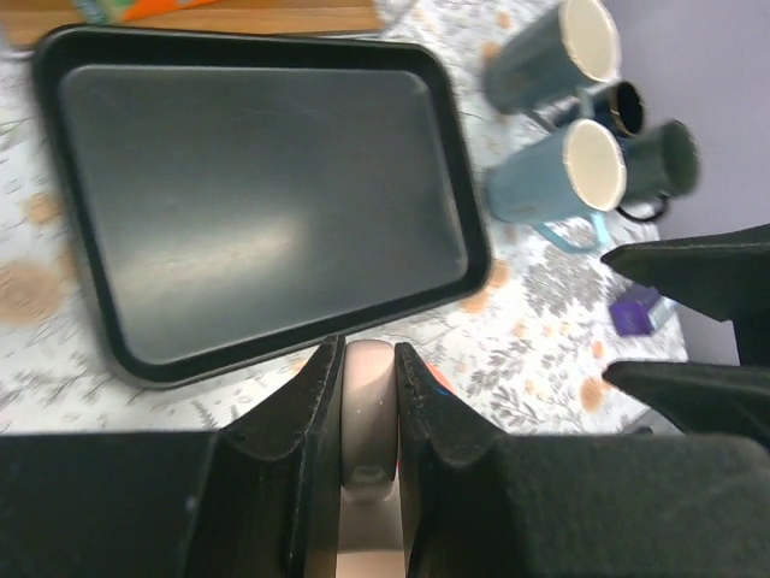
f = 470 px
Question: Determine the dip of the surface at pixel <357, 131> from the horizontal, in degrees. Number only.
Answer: 1

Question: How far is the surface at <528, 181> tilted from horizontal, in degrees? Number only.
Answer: 84

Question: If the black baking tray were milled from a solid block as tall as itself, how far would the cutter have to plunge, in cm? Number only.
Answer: 2.1

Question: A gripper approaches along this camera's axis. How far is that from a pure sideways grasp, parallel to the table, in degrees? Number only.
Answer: 57

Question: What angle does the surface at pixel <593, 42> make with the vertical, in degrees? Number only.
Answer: 87

